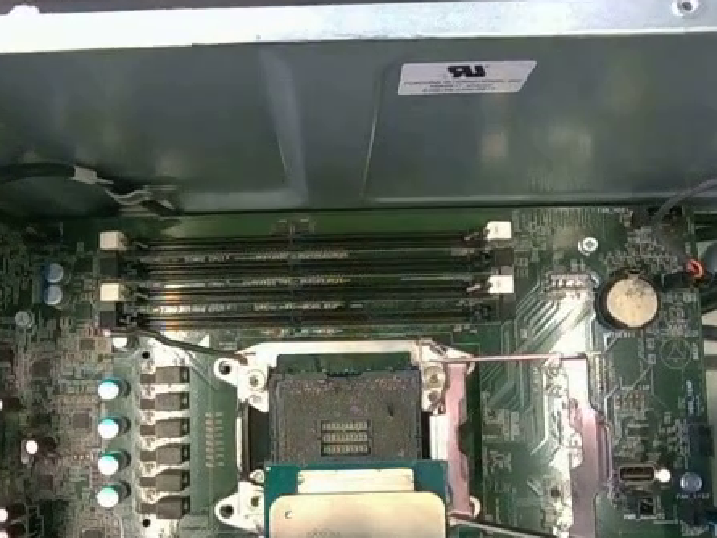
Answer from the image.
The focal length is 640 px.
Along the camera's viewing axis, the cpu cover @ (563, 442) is 251mm out.
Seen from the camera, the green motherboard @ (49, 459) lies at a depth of 241mm.
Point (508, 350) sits 255mm from the camera.
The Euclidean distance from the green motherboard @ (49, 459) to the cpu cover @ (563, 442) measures 203mm.
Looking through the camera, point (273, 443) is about 242mm away.
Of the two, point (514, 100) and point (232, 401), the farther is point (232, 401).
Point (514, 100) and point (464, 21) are 58mm apart.
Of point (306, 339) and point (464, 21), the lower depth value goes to point (464, 21).
